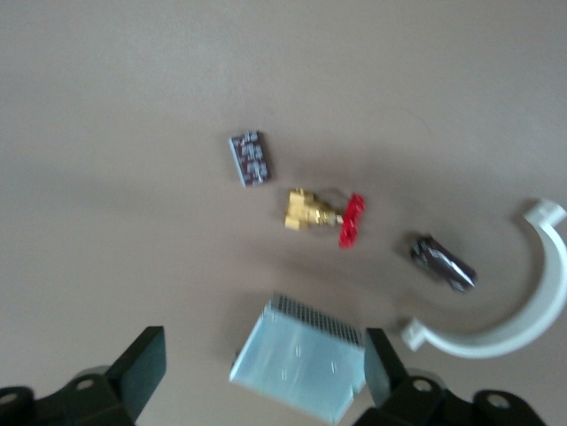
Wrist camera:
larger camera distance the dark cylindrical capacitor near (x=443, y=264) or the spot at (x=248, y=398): The spot at (x=248, y=398).
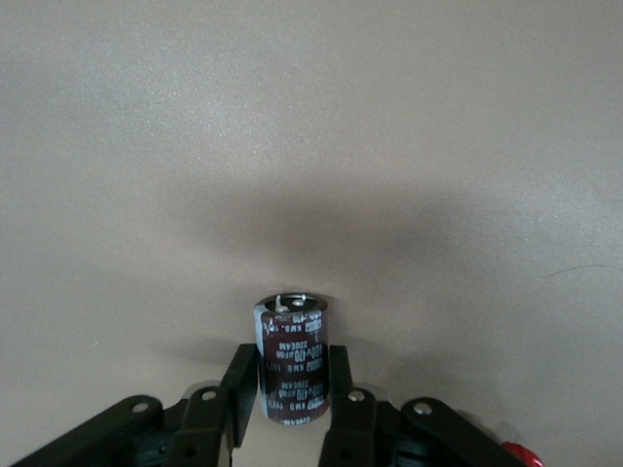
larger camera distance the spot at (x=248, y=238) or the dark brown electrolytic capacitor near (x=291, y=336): The spot at (x=248, y=238).
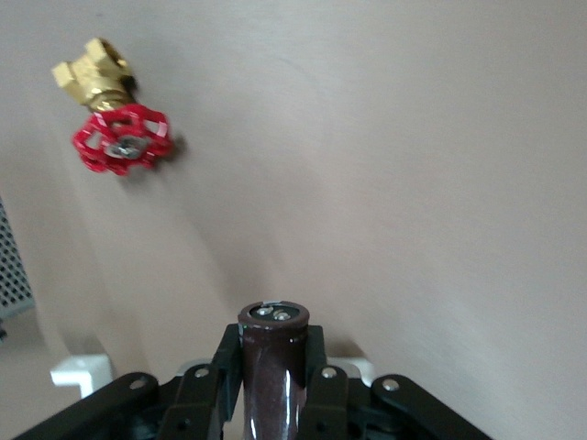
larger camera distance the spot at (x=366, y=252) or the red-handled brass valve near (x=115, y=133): The spot at (x=366, y=252).
